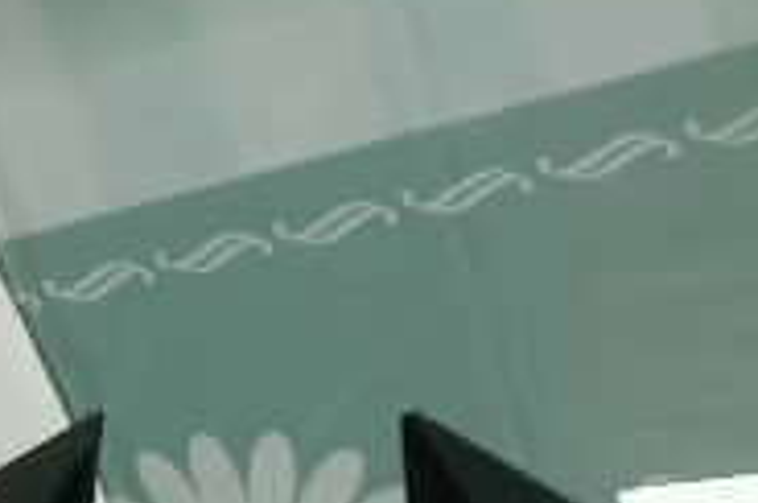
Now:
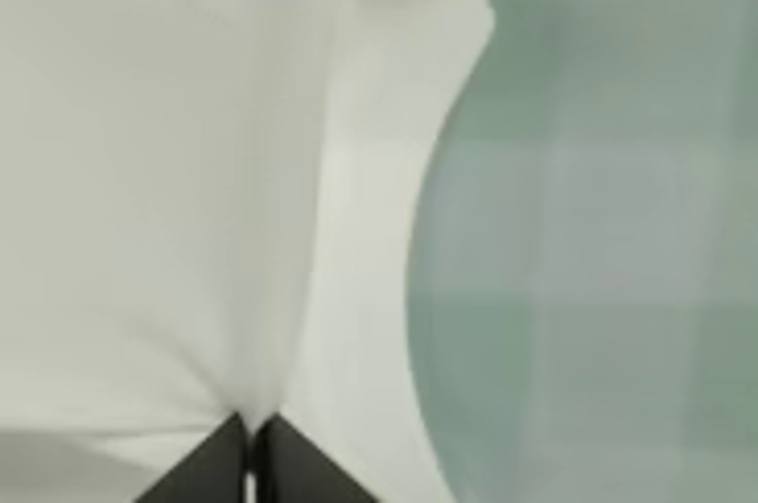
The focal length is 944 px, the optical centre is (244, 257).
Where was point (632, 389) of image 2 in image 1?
[25, 7]
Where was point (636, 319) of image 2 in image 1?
out of view
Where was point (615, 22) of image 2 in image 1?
out of view
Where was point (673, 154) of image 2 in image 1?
out of view
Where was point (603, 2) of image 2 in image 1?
out of view
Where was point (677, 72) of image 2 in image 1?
out of view
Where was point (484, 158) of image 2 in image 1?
out of view
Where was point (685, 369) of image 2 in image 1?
out of view
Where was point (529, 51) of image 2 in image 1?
out of view
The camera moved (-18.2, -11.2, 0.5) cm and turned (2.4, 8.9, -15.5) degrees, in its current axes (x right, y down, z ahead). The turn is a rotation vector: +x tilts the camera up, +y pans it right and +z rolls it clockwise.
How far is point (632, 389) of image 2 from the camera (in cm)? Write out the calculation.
Same point in image 1: (25, 7)
Lens distortion: small
Without the rotation = (25, 7) rotated by (-2.4, -8.9, 15.5) degrees = (-57, -32)
Disparity in x = -57 − 632 = -689 px
Pixels from centre = -57 − 244 = -301 px
Depth = (focal length × move right − pixels from centre × move ahead) ÷ disparity = (944 × (-18.2) − (-301) × 0.5) ÷ (-689) = (-17180.8 − (-150.5)) ÷ (-689) = -17030.3 ÷ (-689) = 24.7 cm
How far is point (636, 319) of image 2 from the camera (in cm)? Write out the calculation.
Same point in image 1: out of view, so can't triangulate
Estimated depth ≈ 24.1 cm
